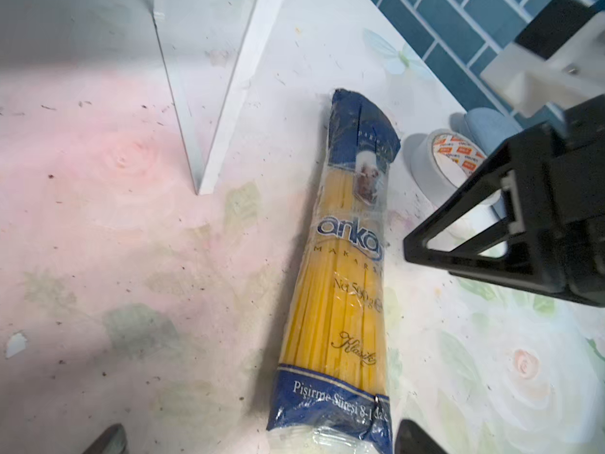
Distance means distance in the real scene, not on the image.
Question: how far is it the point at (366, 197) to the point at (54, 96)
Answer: about 9.8 in

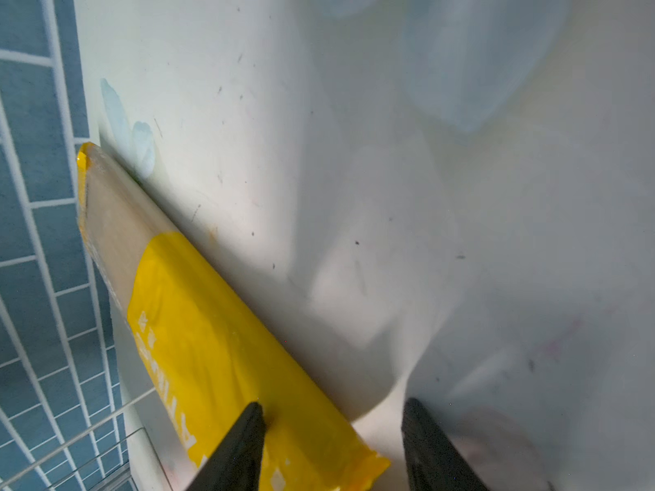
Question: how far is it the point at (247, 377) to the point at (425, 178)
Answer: about 3.6 in

